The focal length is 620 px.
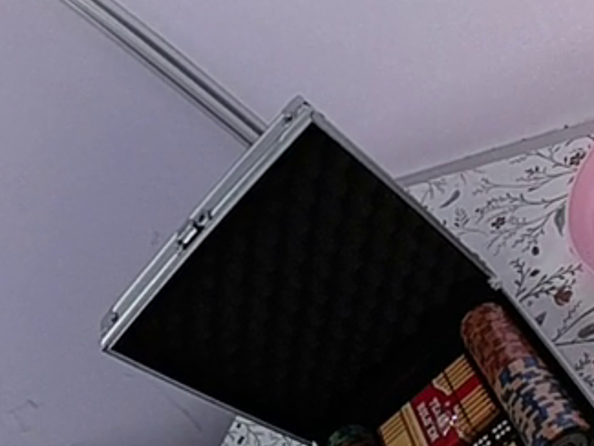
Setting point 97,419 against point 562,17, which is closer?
point 562,17

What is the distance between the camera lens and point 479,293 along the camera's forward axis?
453 millimetres

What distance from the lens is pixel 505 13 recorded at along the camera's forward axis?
509mm

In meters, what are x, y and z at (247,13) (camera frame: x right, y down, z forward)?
(-0.053, -0.230, 0.659)

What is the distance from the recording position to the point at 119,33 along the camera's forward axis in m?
0.743

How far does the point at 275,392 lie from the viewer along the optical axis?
1.477 ft

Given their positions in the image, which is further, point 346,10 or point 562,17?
point 346,10

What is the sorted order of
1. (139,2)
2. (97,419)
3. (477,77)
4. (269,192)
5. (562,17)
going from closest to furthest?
(269,192) → (562,17) → (477,77) → (97,419) → (139,2)

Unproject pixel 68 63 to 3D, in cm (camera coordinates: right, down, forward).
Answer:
(-27.9, -20.1, 71.9)

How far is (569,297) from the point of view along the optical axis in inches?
16.93

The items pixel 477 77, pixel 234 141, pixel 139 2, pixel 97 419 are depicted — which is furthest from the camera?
pixel 234 141

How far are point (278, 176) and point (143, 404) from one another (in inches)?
17.78

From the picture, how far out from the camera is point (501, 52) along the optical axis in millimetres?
547

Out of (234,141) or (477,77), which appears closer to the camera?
(477,77)

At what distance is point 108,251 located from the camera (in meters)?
0.713

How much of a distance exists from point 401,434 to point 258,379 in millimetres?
114

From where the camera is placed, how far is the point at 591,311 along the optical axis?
0.404 meters

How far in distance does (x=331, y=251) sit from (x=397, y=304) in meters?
0.075

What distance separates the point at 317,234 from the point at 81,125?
1.458 ft

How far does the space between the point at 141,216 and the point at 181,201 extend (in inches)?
2.28

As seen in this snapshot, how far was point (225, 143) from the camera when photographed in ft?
2.697

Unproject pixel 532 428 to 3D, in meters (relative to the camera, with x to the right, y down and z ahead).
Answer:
(0.138, 0.117, 0.331)

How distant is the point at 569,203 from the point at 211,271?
274 millimetres
